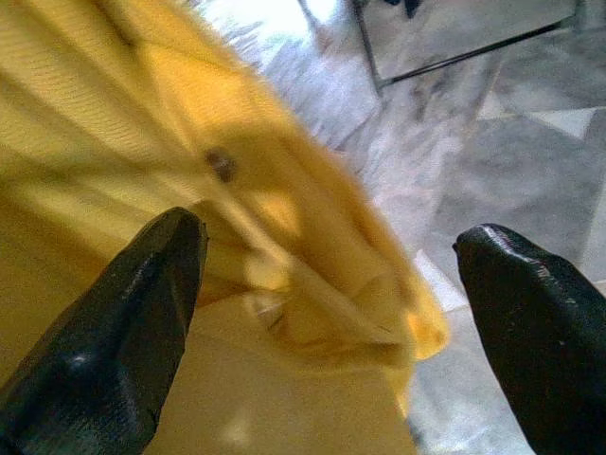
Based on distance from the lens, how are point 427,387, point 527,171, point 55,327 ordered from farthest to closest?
1. point 527,171
2. point 427,387
3. point 55,327

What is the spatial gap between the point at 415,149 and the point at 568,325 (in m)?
1.028

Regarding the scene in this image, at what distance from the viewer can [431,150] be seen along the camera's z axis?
101.2 cm

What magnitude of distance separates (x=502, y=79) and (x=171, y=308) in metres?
1.187

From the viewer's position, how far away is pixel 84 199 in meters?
0.106

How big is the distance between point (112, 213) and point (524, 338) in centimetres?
10.7

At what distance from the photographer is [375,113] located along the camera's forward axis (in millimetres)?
1158

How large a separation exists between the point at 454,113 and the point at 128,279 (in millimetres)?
1116

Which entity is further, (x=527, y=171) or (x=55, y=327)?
(x=527, y=171)

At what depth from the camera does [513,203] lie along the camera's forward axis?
86.3 centimetres

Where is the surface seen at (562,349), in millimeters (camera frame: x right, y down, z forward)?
(43, 21, 63)

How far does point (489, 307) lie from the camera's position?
0.282ft

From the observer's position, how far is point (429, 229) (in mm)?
905

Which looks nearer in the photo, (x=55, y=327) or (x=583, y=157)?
(x=55, y=327)

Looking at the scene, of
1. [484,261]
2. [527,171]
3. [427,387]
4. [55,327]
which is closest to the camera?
[55,327]

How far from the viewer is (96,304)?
0.063 meters

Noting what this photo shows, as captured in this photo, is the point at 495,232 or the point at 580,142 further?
the point at 580,142

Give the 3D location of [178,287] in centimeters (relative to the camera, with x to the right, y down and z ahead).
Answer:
(-2.6, 1.3, 7.9)

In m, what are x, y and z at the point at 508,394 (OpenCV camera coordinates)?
(0.041, 0.035, 0.077)

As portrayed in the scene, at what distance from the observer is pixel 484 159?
940 millimetres

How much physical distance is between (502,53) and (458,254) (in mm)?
1209

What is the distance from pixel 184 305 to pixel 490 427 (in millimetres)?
771

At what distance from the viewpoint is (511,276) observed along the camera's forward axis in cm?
7.7
